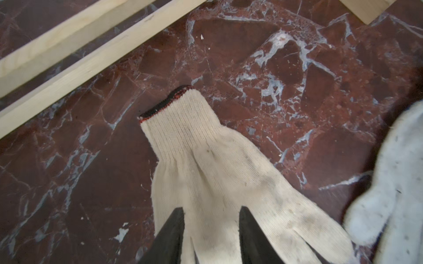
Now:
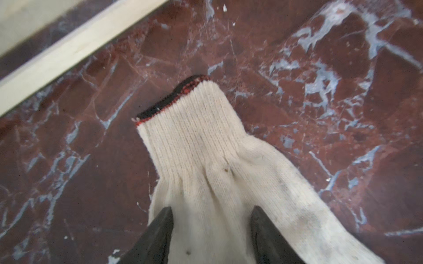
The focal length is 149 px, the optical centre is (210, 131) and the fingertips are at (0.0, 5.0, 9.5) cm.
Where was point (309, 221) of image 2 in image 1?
[267, 182]
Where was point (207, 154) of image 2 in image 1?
[194, 141]
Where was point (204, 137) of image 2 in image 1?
[191, 129]
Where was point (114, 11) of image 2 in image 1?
[119, 41]
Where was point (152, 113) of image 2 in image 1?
[152, 113]
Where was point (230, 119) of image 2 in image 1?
[209, 115]
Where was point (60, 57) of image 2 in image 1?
[76, 76]
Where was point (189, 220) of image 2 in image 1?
[183, 187]
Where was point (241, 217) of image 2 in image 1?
[220, 182]
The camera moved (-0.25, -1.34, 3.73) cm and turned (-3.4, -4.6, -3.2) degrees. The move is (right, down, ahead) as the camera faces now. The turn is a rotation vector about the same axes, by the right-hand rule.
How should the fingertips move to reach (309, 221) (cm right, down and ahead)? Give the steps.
Match in image 1: (267, 182)
Lens distortion: small
With the camera's turn undone = (267, 182) rotated by (3.4, 4.6, 3.2) degrees = (277, 177)
Parallax in y = 177 - 221 = -44 px
Pixels from centre = 177 - 131 = 46 px
Depth = (focal length · move down - pixels from centre · move ahead) / parallax = (149 · (-1.34) - 46 · 3.73) / (-44) = (-199.66 - 171.58) / (-44) = -371.24 / (-44) = 8.4 cm
Right of the camera ≈ 5.6 cm
Down from the camera ≈ 4.8 cm
From the fingertips = (right, down, depth) - fingertips = (5.6, 4.8, 8.4) - (0.0, 5.0, 9.5) = (5.6, -0.2, -1.1) cm
Between the fingers? no
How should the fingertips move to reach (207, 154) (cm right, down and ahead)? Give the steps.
Match in image 1: (194, 141)
Lens distortion: small
With the camera's turn undone = (194, 141) rotated by (3.4, 4.6, 3.2) degrees = (206, 132)
Parallax in y = 132 - 154 = -22 px
Pixels from centre = 132 - 131 = 1 px
Depth = (focal length · move down - pixels from centre · move ahead) / parallax = (149 · (-1.34) - 1 · 3.73) / (-22) = (-199.66 - 3.73) / (-22) = -203.39 / (-22) = 9.2 cm
Right of the camera = (x - centre x) · depth / focal length = (207 - 210) · 9.2 / 149 = -0.2 cm
Down from the camera = (y - centre y) · depth / focal length = (154 - 131) · 9.2 / 149 = 1.4 cm
From the fingertips = (right, down, depth) - fingertips = (-0.2, 1.4, 9.2) - (0.0, 5.0, 9.5) = (-0.2, -3.6, -0.3) cm
Between the fingers? no
